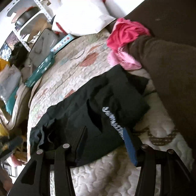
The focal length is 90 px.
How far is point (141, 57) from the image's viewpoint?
0.201 meters

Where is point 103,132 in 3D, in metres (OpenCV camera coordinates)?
(0.008, 0.055, 0.142)

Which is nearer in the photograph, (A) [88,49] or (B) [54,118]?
(B) [54,118]

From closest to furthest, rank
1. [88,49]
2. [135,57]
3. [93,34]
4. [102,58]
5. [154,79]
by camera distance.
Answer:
[154,79] < [135,57] < [102,58] < [88,49] < [93,34]

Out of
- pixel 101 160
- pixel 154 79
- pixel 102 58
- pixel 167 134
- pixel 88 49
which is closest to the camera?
pixel 167 134

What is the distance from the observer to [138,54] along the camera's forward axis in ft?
0.697

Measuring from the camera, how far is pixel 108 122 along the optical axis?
0.144 m

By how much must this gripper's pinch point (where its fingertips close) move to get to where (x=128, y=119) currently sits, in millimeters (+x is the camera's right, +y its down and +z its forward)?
(35, -12, 6)

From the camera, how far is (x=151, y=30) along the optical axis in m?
0.192

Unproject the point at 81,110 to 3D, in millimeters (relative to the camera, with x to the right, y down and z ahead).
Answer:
(-37, 26, 195)

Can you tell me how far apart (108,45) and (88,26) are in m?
0.262

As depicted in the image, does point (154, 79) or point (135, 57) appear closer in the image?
point (154, 79)

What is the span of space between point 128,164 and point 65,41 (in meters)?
0.769

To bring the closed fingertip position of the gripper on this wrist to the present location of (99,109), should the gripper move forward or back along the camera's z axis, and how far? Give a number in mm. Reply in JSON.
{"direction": "forward", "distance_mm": 41}

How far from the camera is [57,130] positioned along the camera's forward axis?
22.1 cm

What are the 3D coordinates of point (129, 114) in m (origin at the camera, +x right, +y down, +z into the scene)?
(0.048, 0.025, 0.134)

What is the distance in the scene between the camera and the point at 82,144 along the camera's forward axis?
0.272 ft

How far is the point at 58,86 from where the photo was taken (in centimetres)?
40.9

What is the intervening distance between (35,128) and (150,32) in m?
0.502

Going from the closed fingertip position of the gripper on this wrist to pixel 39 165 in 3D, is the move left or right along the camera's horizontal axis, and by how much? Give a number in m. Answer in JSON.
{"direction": "left", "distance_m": 0.057}

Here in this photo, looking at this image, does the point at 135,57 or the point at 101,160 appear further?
the point at 135,57

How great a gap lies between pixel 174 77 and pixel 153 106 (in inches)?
2.72

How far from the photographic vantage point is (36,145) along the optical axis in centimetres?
21.8

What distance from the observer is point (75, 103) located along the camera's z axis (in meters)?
0.227

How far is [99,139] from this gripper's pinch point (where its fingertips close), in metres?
0.028

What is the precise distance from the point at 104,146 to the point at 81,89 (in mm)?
152

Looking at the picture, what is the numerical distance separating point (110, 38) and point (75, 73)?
208 mm
